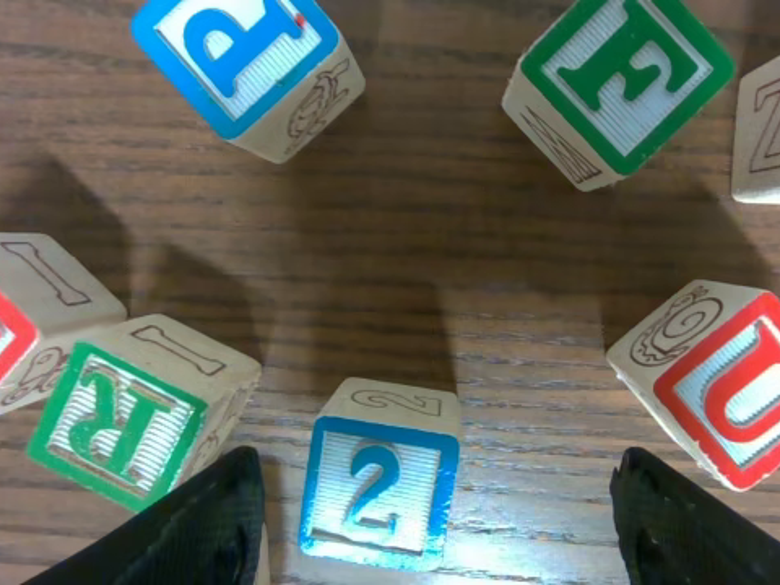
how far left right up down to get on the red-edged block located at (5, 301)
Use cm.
8.3 centimeters left; 2.6 centimeters up
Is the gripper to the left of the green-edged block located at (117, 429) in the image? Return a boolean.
false
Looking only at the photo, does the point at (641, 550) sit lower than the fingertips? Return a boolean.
true
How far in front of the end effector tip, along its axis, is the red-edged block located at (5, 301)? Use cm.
around 2.0 centimeters
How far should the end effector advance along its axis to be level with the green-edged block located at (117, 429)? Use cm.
around 1.1 centimeters
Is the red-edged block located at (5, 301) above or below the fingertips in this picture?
above
